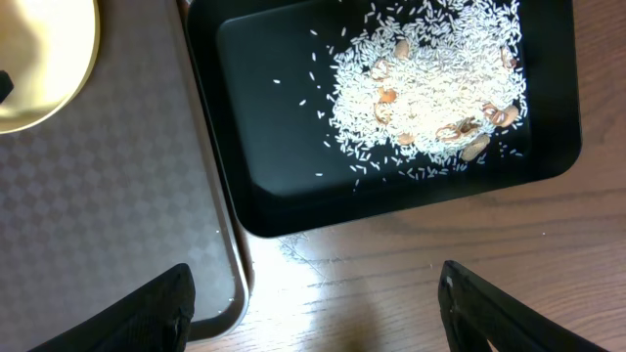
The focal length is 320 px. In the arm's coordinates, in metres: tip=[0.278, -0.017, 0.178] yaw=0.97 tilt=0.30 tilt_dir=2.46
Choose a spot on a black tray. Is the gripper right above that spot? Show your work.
Black tray: at (252, 44)
Where the gripper would land: (306, 185)
Error right in the image ≈ -0.045 m
Error up in the image ≈ 0.120 m
Image right, in the arm's axes = (cos(yaw), sin(yaw)) = (cos(0.97), sin(0.97)) = (0.565, 0.825)
Image up, in the arm's axes = (-sin(yaw), cos(yaw)) = (-0.825, 0.565)
Move = error right · image right + error up · image up = -0.045 · (0.565, 0.825) + 0.120 · (-0.825, 0.565) = (-0.124, 0.031) m
Goal = tip + move = (0.278, -0.017) + (-0.124, 0.031) = (0.154, 0.014) m
Distance to move = √((-0.124)² + 0.031²) = 0.128 m
Lined up (within 0.02 m)? 0.128 ≥ 0.02, so no
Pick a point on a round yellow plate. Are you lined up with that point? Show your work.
Round yellow plate: at (49, 27)
Where the gripper would land: (306, 185)
Error right in the image ≈ -0.209 m
Error up in the image ≈ 0.131 m
Image right, in the arm's axes = (cos(yaw), sin(yaw)) = (cos(0.97), sin(0.97)) = (0.565, 0.825)
Image up, in the arm's axes = (-sin(yaw), cos(yaw)) = (-0.825, 0.565)
Move = error right · image right + error up · image up = -0.209 · (0.565, 0.825) + 0.131 · (-0.825, 0.565) = (-0.226, -0.098) m
Goal = tip + move = (0.278, -0.017) + (-0.226, -0.098) = (0.052, -0.115) m
Distance to move = √((-0.226)² + (-0.098)²) = 0.246 m
Lined up (within 0.02 m)? 0.246 ≥ 0.02, so no
